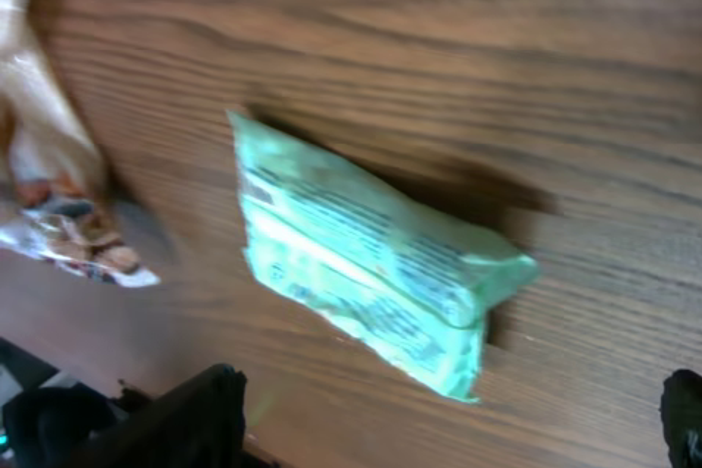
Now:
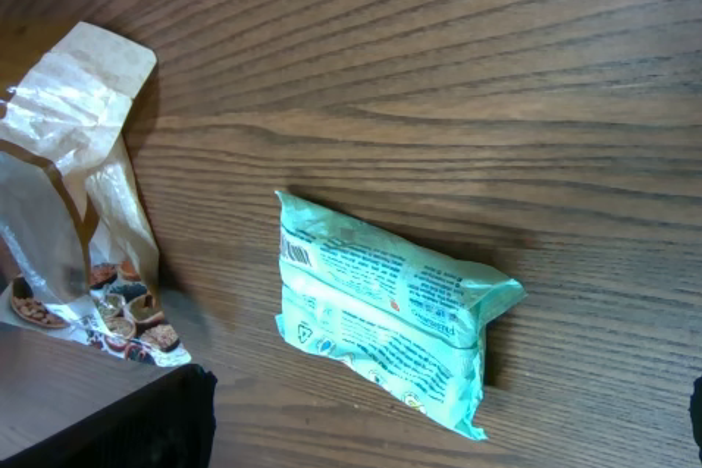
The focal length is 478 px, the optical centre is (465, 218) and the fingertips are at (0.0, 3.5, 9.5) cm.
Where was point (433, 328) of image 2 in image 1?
[426, 301]
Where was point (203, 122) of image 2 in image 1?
[129, 10]
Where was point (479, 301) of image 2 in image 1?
[483, 280]
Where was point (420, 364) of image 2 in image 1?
[411, 332]
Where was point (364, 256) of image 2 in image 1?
[343, 211]
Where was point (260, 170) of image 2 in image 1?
[210, 81]
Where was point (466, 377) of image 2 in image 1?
[462, 353]
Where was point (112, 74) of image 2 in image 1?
out of view
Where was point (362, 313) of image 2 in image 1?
[342, 268]
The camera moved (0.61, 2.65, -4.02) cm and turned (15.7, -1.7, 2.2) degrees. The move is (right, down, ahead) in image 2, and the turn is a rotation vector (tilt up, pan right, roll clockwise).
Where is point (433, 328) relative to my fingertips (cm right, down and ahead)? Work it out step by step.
Same point in image 1: (426, 301)
Lens distortion: small
Corrected for the turn = (426, 301) rotated by (-15.7, 1.7, -2.2) degrees = (444, 448)
Parallax in y = 448 - 328 = 120 px
Pixels from centre = 448 - 218 = 230 px
Depth = (focal length · move down - pixels from centre · move ahead) / parallax = (478 · 2.65 - 230 · (-4.02)) / 120 = (1266.7 - (-924.6)) / 120 = 2191.3 / 120 = 18.3 cm
Right of the camera = (x - centre x) · depth / focal length = (433 - 465) · 18.3 / 478 = -1.2 cm
Down from the camera = (y - centre y) · depth / focal length = (328 - 218) · 18.3 / 478 = 4.2 cm
Offset = (right, down, depth) - fingertips = (-1.2, 4.2, 18.3) - (0.0, 3.5, 9.5) = (-1.2, 0.7, 8.8) cm
Between the fingers? no
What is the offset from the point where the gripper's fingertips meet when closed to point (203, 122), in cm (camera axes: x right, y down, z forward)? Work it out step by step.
Same point in image 1: (129, 10)
Lens distortion: small
Corrected for the turn = (129, 10) rotated by (-15.7, 1.7, -2.2) degrees = (168, 166)
Parallax in y = 166 - 122 = 44 px
Pixels from centre = 166 - 218 = -52 px
Depth = (focal length · move down - pixels from centre · move ahead) / parallax = (478 · 2.65 - (-52) · (-4.02)) / 44 = (1266.7 - 209.04) / 44 = 1057.66 / 44 = 24.0 cm
Right of the camera ≈ -13.3 cm
Down from the camera ≈ -4.9 cm
Offset = (right, down, depth) - fingertips = (-13.3, -4.9, 24.0) - (0.0, 3.5, 9.5) = (-13.3, -8.4, 14.5) cm
Between the fingers? no
